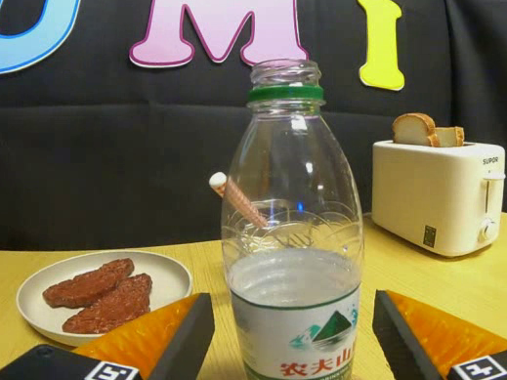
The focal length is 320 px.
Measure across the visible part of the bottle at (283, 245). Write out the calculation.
Actual size: about 5.8 cm
Edges: (223, 255), (362, 233)
Size in the image = sqrt((362 - 223)^2 + (255 - 233)^2) = 141 px
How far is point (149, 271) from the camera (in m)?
0.337
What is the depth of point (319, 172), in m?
0.122
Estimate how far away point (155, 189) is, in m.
0.490
